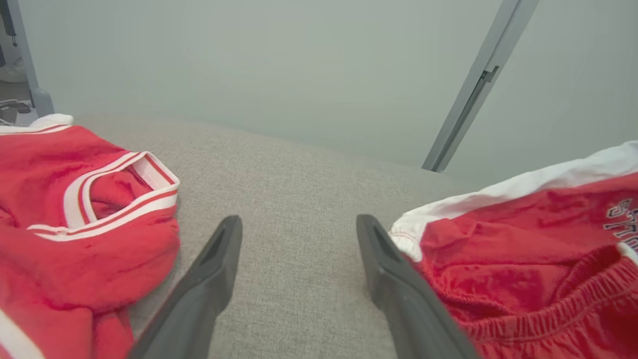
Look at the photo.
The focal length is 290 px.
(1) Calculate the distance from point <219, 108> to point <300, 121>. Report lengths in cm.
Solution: About 18.9 cm.
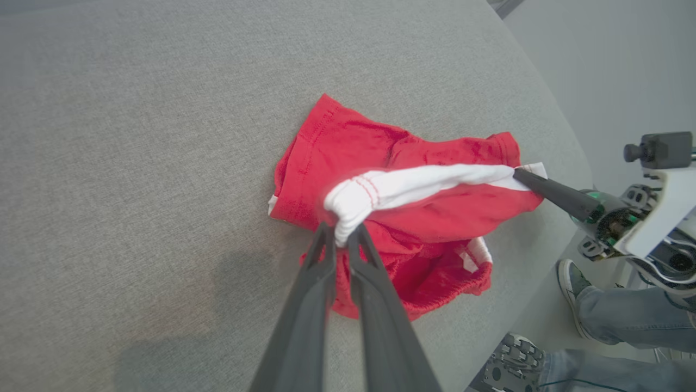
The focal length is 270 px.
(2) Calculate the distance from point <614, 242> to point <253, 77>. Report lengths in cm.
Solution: About 35.8 cm.
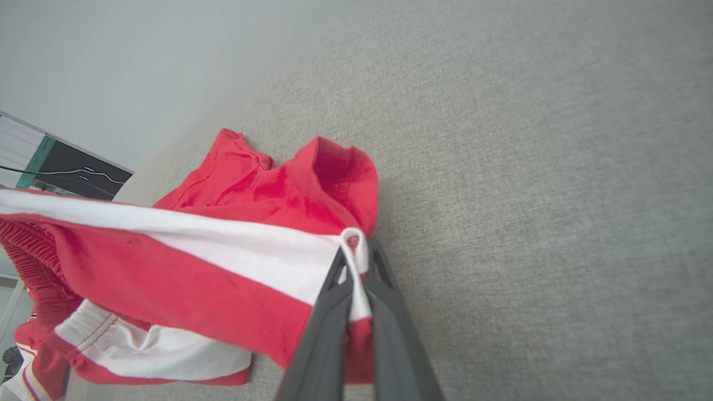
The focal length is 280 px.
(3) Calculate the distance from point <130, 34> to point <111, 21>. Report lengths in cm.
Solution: About 3.7 cm.
